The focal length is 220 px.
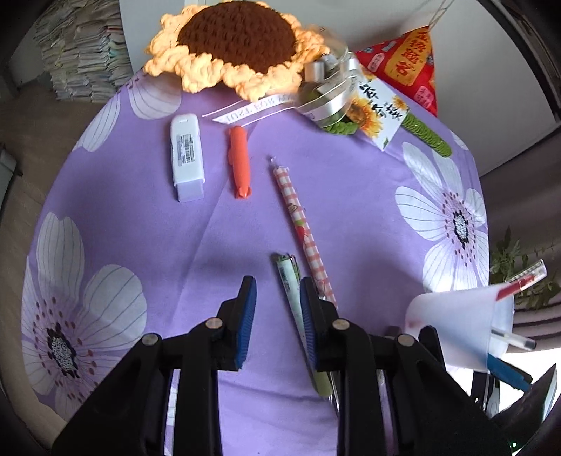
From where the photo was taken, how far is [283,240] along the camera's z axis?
0.157m

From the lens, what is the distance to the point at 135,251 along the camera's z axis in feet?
0.424

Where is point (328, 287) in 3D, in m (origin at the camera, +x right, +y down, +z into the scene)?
(0.033, 0.041, 0.149)

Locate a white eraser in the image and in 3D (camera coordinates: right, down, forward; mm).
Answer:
(187, 154), at (-70, -55, 141)

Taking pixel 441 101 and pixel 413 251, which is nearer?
pixel 413 251

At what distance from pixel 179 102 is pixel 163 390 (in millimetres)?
226

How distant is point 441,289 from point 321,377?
0.162 m

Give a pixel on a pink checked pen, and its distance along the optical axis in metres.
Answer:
[302, 225], 0.157 metres

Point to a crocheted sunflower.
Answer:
(238, 39)

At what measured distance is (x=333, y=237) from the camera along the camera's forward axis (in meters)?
0.167

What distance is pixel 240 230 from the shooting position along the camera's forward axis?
151mm

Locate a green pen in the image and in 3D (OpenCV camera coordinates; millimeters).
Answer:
(293, 309), at (8, 55, 142)

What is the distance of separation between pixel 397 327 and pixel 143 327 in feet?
0.677

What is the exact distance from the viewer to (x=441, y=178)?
8.91 inches

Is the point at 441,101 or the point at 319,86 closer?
the point at 319,86

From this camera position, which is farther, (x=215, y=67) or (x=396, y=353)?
(x=215, y=67)

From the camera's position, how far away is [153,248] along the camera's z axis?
13.3 centimetres

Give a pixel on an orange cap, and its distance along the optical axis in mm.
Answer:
(239, 161), 156 mm

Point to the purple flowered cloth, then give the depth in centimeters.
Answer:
(140,225), 13.5 centimeters

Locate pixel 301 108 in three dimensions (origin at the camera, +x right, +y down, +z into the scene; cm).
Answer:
(1.8, -10.9, 17.1)

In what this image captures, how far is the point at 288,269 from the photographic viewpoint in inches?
5.73

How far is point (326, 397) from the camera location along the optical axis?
13.0 centimetres

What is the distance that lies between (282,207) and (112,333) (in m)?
0.166
